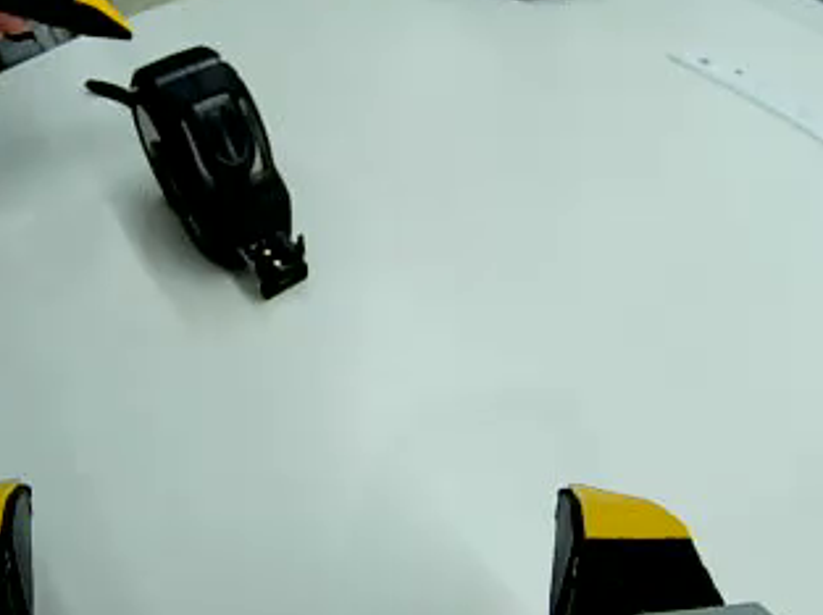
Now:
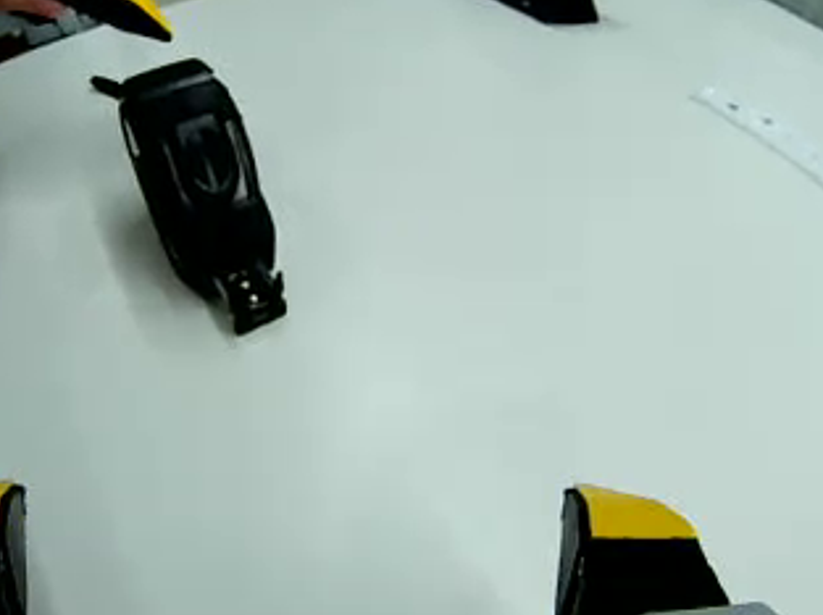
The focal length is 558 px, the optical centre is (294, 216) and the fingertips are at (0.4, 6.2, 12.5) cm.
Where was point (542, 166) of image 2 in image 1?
[530, 129]
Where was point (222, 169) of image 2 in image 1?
[239, 143]
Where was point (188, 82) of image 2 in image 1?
[199, 66]
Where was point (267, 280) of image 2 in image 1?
[288, 245]
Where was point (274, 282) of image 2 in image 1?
[295, 247]
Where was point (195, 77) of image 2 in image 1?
[205, 61]
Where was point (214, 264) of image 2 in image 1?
[235, 236]
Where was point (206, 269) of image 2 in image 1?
[228, 241]
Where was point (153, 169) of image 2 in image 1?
[172, 150]
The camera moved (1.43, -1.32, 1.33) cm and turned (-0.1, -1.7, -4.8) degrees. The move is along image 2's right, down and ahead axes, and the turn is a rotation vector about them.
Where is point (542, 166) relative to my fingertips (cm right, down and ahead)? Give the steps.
Same point in image 1: (530, 129)
Lens distortion: too large to triangulate
Depth by eye ~ 30.3 cm
Right of the camera ~ 14.6 cm
Down from the camera ~ -2.9 cm
Offset = (right, down, depth) - fingertips = (14.6, -2.9, 30.3) - (0.4, 6.2, 12.5) = (14.2, -9.1, 17.8) cm
If I closed now, would that point be between the fingertips? no
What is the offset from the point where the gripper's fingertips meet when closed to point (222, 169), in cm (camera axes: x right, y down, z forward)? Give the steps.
Same point in image 1: (239, 143)
Lens distortion: small
With the camera's turn undone = (239, 143) rotated by (0.1, 1.7, 4.8) degrees = (262, 139)
Disparity in x = 262 - 222 = 40 px
Pixels from centre = 262 - 294 = -32 px
Depth = (focal length * move right - pixels from centre * move ahead) / disparity = (558 * 1.43 - (-32) * 1.33) / 40 = (797.94 - (-42.56)) / 40 = 840.5 / 40 = 21.0 cm
Right of the camera = (x - centre x) * depth / focal length = (222 - 294) * 21.0 / 558 = -2.7 cm
Down from the camera = (y - centre y) * depth / focal length = (169 - 216) * 21.0 / 558 = -1.8 cm
Offset = (right, down, depth) - fingertips = (-2.7, -1.8, 21.0) - (0.4, 6.2, 12.5) = (-3.1, -8.0, 8.5) cm
If I closed now, would that point be between the fingertips? no
